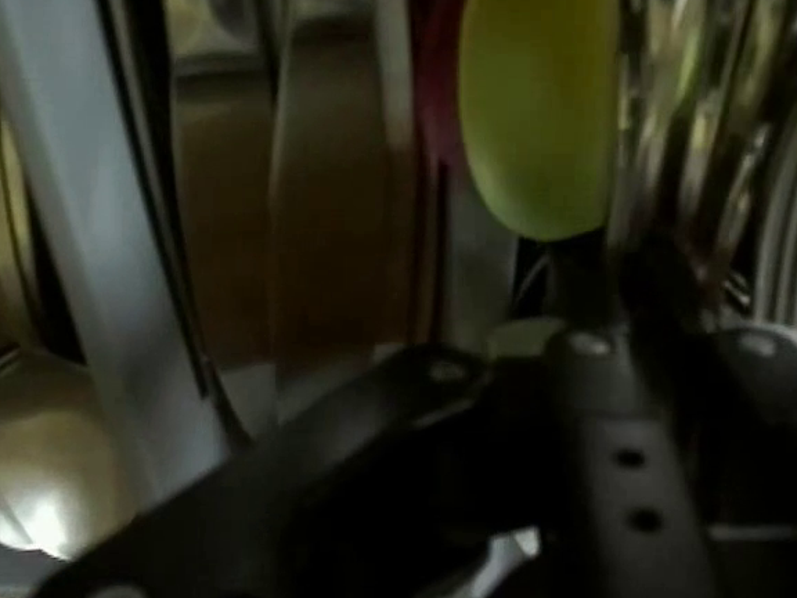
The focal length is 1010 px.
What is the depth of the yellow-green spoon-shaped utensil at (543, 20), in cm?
14.1
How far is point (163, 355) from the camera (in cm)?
19.7
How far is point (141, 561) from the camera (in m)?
0.090
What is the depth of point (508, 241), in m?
0.173
